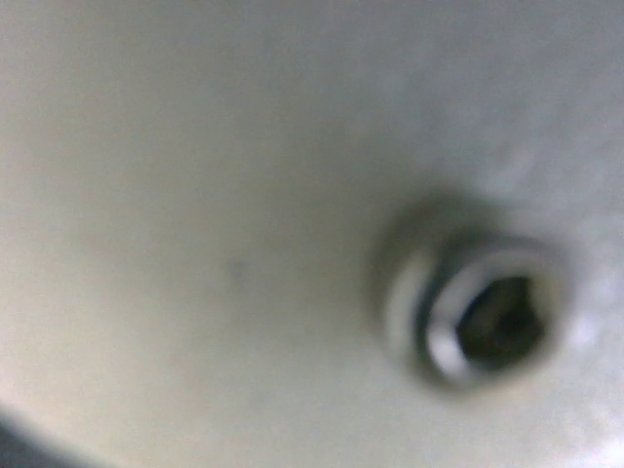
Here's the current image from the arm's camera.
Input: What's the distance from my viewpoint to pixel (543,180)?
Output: That's 3.5cm.
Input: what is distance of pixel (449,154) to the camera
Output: The depth is 3.4cm.
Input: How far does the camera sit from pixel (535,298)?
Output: The depth is 3.9cm.
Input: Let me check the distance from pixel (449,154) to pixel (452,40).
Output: Looks like 0.9cm.
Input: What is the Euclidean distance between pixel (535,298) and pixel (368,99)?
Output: Looks like 2.7cm.
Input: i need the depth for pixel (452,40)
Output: 3.0cm, roughly.
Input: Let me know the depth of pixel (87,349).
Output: It's about 3.8cm away.
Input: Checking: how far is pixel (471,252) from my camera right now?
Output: About 3.6cm.
